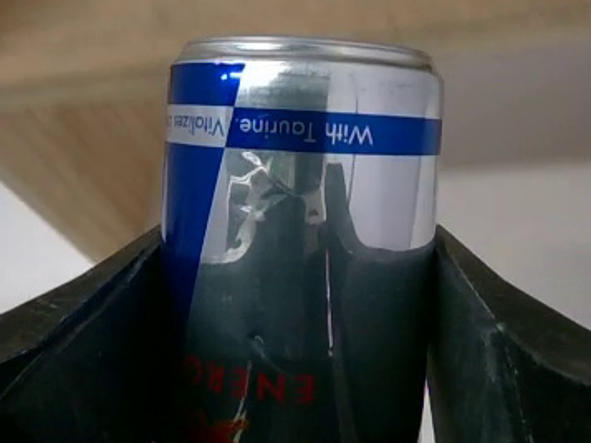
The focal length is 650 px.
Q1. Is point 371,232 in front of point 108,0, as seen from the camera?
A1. yes

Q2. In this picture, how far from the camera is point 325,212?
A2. 10.7 centimeters

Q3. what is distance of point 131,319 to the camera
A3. 11.1 centimeters

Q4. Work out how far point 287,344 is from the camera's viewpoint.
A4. 11.0 centimeters

